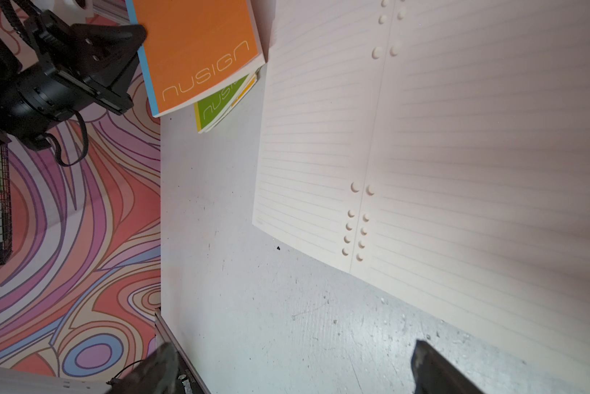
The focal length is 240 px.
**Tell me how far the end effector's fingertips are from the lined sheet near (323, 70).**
8.2 in.

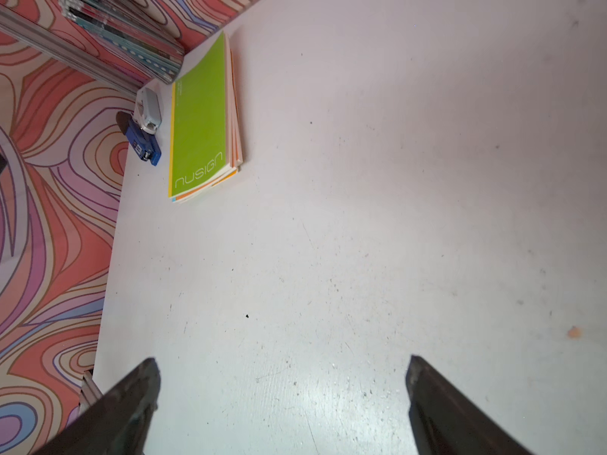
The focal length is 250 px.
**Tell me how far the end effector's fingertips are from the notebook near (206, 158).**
13.4 in.

